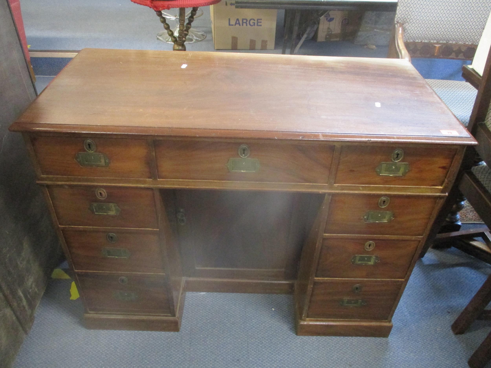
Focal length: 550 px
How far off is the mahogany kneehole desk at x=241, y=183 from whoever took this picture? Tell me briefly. The depth is 147 centimeters.
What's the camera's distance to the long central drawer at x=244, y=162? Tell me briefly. It's about 144 centimeters away.
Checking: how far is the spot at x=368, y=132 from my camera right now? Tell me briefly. The camera is 139 centimeters from the spot at x=368, y=132.
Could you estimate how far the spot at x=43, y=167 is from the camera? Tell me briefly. Maybe 145 centimeters.
